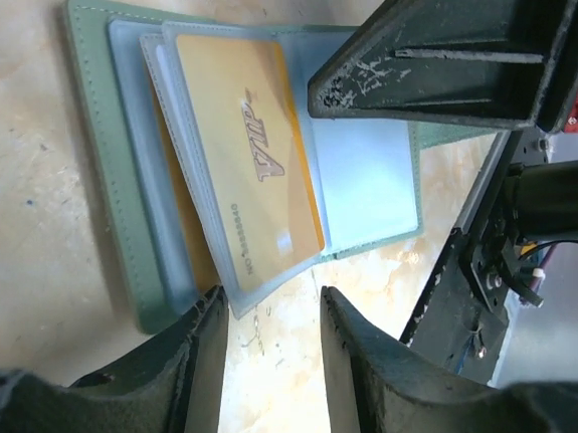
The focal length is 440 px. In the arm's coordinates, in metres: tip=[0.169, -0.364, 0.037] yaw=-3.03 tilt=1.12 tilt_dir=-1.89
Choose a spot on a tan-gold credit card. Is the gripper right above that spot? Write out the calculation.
Tan-gold credit card: at (235, 67)
Going straight down, the gripper lands at: (260, 296)
Gap right in the image ≈ -0.013 m
Gap up in the image ≈ 0.080 m
Image right, in the arm's axes = (cos(yaw), sin(yaw)) = (cos(-3.03), sin(-3.03)) = (-0.994, -0.111)
Image up, in the arm's axes = (-sin(yaw), cos(yaw)) = (0.111, -0.994)
Move = gap right * image right + gap up * image up = -0.013 * (-0.994, -0.111) + 0.080 * (0.111, -0.994) = (0.022, -0.078) m
Target = tip + move = (0.169, -0.364) + (0.022, -0.078) = (0.191, -0.442) m
Distance to move = sqrt(0.022^2 + (-0.078)^2) = 0.081 m
Lined up (within 0.02 m)? 0.081 >= 0.02, so no
